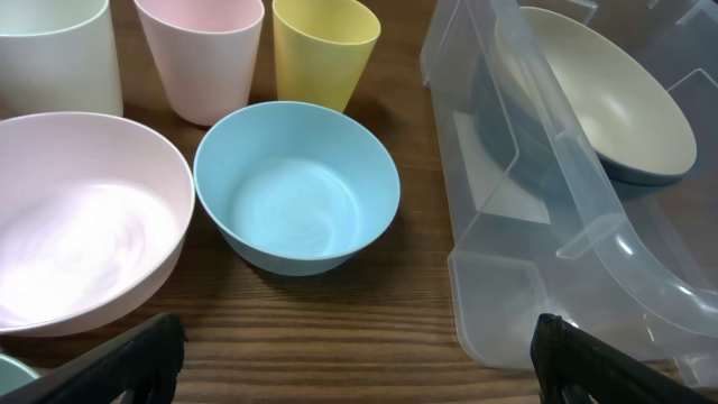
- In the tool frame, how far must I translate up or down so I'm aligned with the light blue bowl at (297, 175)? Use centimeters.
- down: 2.7 centimeters
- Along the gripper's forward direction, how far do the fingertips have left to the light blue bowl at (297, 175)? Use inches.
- 7.0 inches
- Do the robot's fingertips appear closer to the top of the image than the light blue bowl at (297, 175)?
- no
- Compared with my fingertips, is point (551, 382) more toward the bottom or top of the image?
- bottom
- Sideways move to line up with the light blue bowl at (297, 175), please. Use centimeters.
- left: 4.5 centimeters
